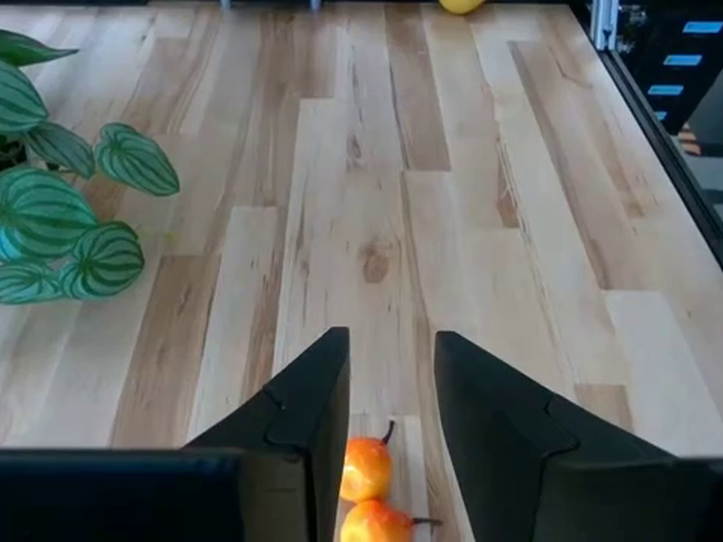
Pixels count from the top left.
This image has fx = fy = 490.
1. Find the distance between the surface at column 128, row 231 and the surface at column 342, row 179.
About 17.2 cm apart.
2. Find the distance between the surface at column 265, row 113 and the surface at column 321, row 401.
About 42.4 cm apart.
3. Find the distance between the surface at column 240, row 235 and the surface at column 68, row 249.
About 11.6 cm apart.
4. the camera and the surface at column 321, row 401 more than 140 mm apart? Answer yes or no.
no
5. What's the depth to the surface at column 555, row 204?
Looks like 39.0 cm.
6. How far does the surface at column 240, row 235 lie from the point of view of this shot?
Roughly 36.0 cm from the viewpoint.
